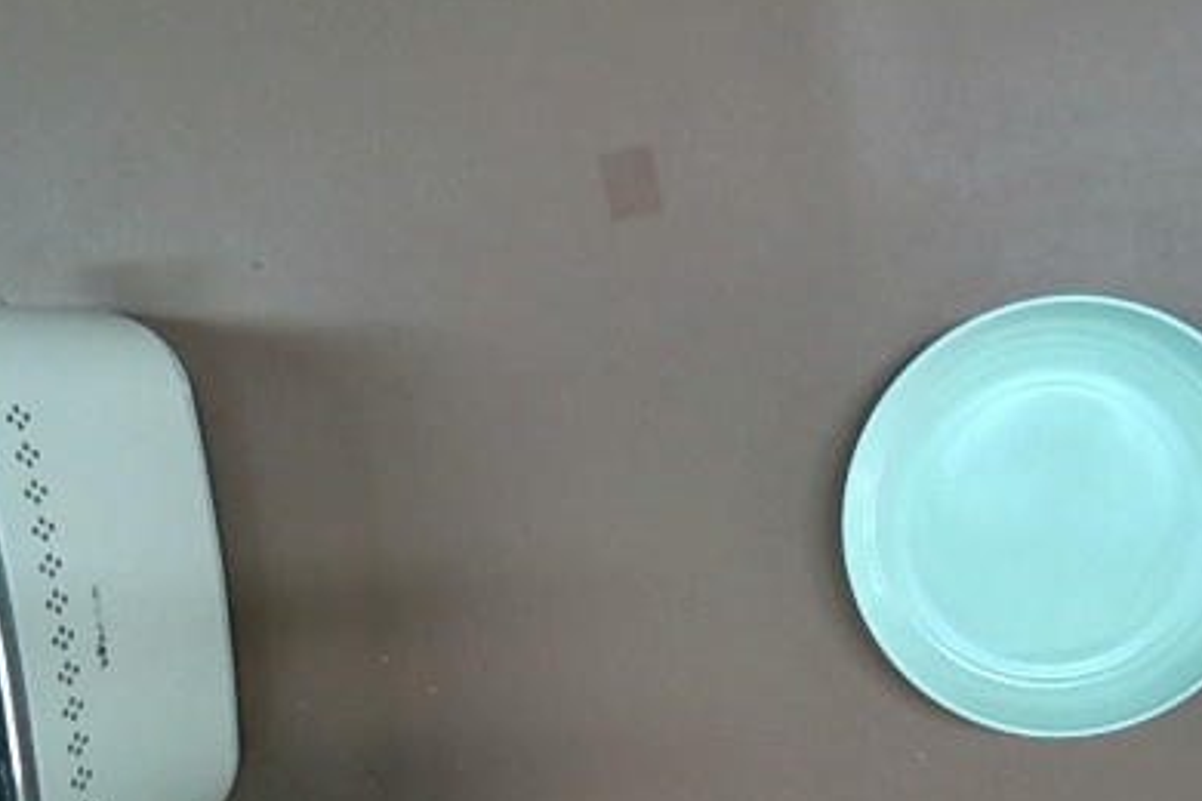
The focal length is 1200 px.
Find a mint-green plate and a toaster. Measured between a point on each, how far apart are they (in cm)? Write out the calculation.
Mint-green plate: at (1067, 485), depth ≈ 54.6 cm
Toaster: at (13, 448), depth ≈ 40.8 cm
Difference in the image plane ≈ 40.2 cm
Depth difference = 54.6 − 40.8 = 13.8 cm
Distance = √(difference in the image plane² + depth difference²) = √(40.2² + 13.8²) = 42.5 cm
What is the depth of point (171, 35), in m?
0.534
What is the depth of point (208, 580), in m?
0.535
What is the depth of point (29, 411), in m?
0.420
